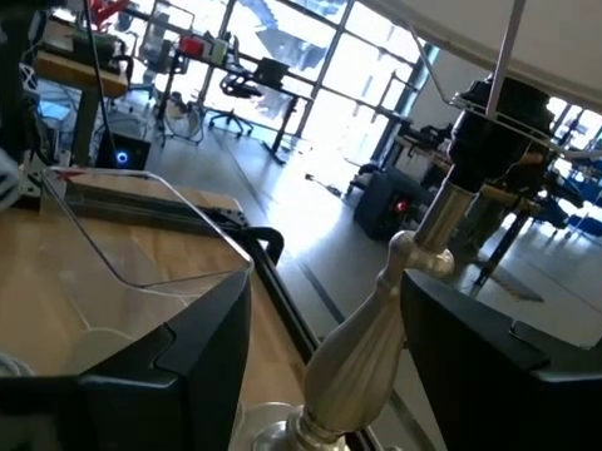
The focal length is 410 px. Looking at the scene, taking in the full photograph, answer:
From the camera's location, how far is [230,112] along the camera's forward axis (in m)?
4.666

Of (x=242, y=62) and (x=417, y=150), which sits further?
(x=242, y=62)

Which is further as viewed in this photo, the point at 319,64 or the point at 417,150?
the point at 319,64

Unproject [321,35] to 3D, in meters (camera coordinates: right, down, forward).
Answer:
(0.231, -2.124, 4.544)

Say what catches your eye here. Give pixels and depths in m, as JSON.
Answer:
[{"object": "lamp stem", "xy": [361, 338], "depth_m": 0.263}]

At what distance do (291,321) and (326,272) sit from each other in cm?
220.6

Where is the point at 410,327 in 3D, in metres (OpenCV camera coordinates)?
(0.027, 0.025, 0.099)

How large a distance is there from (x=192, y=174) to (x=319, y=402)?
3.254 m

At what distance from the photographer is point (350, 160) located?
504.2 centimetres

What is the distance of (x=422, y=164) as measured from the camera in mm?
3991

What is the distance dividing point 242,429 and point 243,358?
28.9 centimetres

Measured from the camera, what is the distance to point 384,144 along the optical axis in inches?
191.50

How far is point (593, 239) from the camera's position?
4.775m

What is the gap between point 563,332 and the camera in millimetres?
3256

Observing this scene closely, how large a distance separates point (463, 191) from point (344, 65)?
4877mm

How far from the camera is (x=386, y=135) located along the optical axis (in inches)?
190.37

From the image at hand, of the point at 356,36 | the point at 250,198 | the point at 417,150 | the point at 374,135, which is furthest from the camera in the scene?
the point at 374,135

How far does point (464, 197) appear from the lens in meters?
0.231
